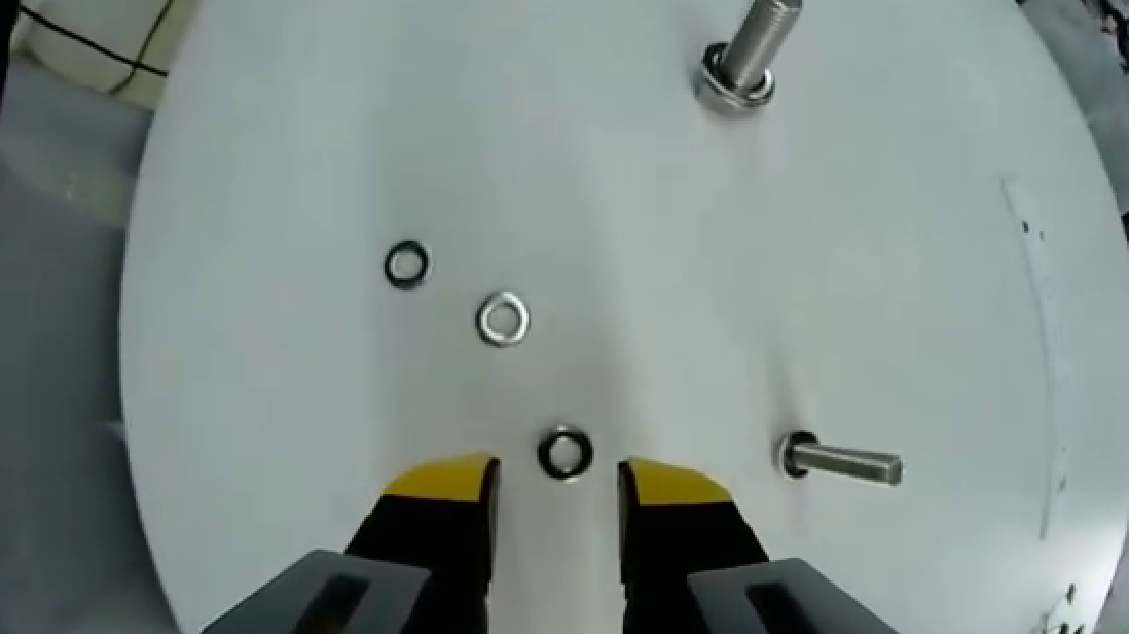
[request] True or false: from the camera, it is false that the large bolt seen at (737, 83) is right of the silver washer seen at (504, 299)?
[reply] False.
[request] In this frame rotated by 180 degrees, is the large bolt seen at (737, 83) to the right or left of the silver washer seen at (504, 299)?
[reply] Left.
